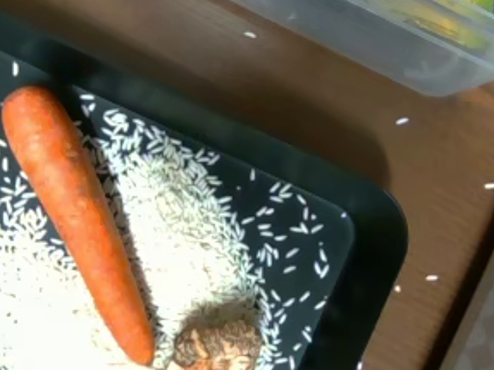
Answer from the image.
is the carrot thinner than 0.05 meters across
[A] Yes
[B] No
Answer: [A] Yes
wondering how long the carrot is
[A] 0.20 meters
[B] 0.31 meters
[C] 0.49 meters
[D] 0.13 meters
Answer: [D] 0.13 meters
Estimate depth: the carrot.
[A] 0.24 meters
[B] 0.07 meters
[C] 0.13 meters
[D] 0.43 meters
Answer: [A] 0.24 meters
